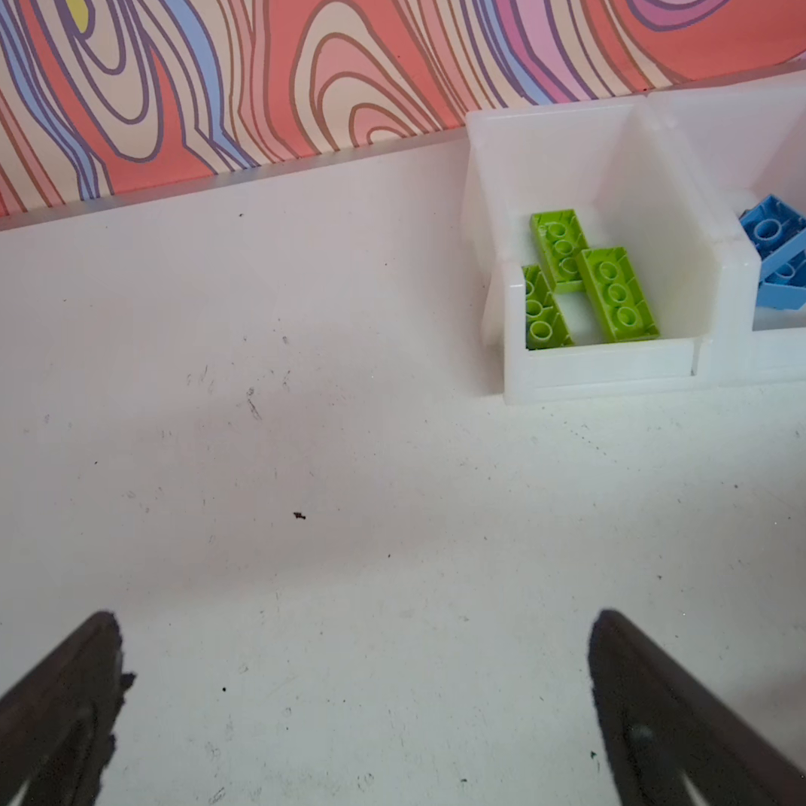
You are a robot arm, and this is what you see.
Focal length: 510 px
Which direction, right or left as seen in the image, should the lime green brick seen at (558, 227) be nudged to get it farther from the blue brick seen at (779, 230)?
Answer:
Left.
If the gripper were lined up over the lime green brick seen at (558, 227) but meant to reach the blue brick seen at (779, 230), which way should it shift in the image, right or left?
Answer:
Right.
